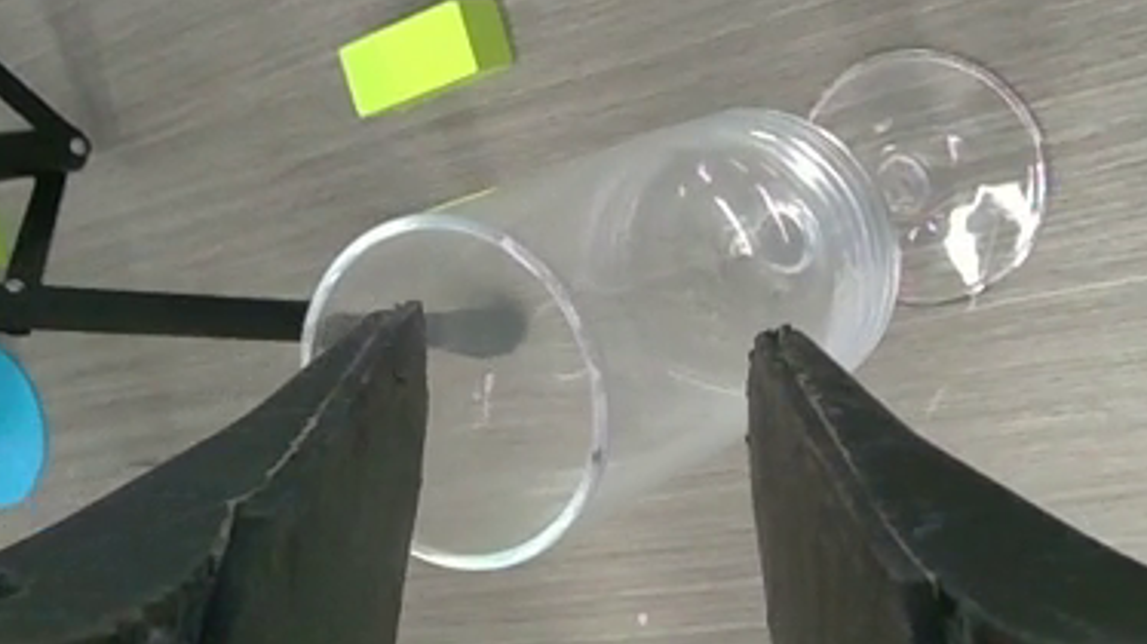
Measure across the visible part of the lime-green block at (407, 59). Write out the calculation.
True span ≈ 5.6 cm
Opposite edges: (348, 83), (505, 22)
Span in the image = sqrt((505 - 348)^2 + (83 - 22)^2) = 168 px
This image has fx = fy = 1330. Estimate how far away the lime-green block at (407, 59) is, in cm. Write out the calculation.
Distance = focal length * true span / span in the image = 1330 * 5.6 / 168 = 44.3 cm
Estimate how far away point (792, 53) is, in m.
0.396
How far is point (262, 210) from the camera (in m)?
0.498
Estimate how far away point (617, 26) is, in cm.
42.2
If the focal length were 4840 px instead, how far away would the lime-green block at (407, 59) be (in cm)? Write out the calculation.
Distance = focal length * true span / span in the image = 4840 * 5.6 / 168 = 161.3 cm
